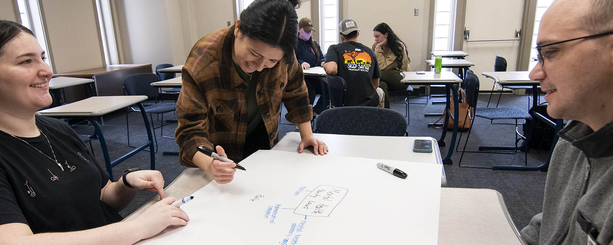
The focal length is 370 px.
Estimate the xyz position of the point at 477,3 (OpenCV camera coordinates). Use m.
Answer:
(2.97, -2.06, 6.35)

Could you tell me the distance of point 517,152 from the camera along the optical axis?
11.7 ft

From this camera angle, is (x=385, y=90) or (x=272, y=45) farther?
(x=385, y=90)

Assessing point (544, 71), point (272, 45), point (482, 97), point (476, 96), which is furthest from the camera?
point (482, 97)

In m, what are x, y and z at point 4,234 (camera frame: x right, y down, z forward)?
(-0.60, 0.22, 0.73)

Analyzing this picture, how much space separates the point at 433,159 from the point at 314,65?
377 cm

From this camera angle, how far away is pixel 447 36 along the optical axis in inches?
267

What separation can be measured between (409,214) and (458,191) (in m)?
0.28

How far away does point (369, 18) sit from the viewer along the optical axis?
6.66 m

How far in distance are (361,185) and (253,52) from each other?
0.54 metres

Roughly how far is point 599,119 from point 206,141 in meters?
1.06

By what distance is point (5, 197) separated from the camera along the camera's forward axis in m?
0.81

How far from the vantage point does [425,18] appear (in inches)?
259

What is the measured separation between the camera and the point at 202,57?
4.25 feet

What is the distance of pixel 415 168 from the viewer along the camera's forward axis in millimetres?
1202

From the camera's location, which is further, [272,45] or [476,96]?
[476,96]

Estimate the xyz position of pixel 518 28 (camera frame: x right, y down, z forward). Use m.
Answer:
(3.68, -1.62, 6.32)

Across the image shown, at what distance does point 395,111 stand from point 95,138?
107 inches

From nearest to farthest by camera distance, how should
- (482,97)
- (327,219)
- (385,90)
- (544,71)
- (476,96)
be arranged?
(544,71) < (327,219) < (476,96) < (385,90) < (482,97)

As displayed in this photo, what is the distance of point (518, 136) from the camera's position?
13.2 ft

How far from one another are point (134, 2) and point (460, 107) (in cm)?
575

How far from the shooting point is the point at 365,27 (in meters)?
6.71

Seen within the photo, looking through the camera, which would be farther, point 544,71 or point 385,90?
point 385,90
